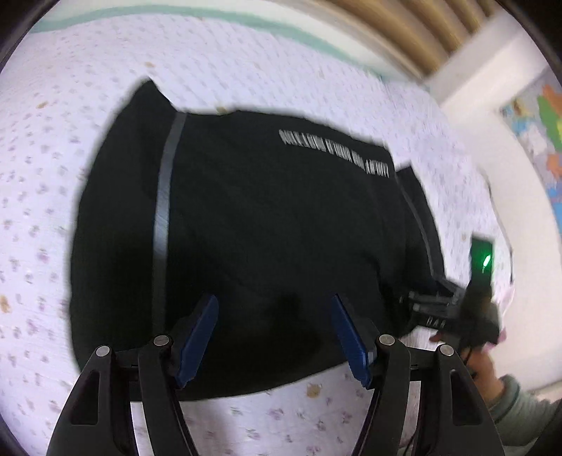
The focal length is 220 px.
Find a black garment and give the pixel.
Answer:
(267,225)

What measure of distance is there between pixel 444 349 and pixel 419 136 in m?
0.779

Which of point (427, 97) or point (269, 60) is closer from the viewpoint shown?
point (269, 60)

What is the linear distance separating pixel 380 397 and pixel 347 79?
2.458 feet

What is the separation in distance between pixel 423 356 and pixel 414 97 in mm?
909

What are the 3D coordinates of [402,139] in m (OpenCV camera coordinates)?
(0.405, -0.320, 0.560)

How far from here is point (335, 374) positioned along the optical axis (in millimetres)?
201

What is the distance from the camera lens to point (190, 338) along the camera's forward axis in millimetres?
75

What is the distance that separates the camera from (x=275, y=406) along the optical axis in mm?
162

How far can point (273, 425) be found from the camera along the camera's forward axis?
0.152m

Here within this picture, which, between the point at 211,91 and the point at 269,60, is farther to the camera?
the point at 269,60

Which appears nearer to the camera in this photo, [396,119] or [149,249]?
[149,249]

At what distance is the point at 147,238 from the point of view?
14.0 cm

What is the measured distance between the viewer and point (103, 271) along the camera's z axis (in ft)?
0.382

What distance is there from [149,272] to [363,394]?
0.886 feet

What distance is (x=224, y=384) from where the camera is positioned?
0.461 ft

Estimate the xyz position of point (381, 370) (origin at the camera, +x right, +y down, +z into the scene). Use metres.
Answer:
(0.037, 0.047, 0.060)

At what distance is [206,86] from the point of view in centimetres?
31.0

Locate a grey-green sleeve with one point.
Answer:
[520,407]

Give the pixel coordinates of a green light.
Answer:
[487, 261]
